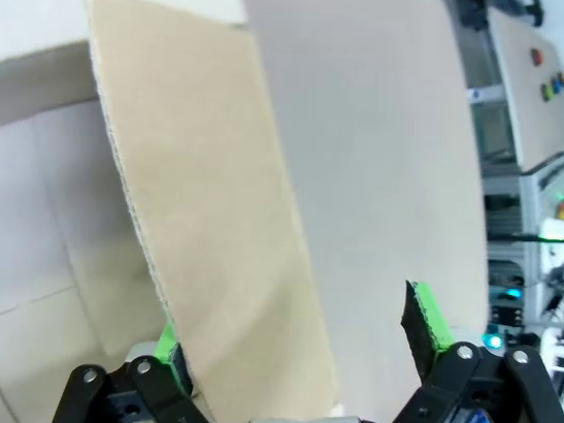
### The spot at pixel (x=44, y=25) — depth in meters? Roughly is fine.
0.13 metres

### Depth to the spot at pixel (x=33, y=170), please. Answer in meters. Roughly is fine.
0.21 metres

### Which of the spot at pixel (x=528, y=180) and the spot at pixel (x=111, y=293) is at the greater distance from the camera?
the spot at pixel (x=528, y=180)

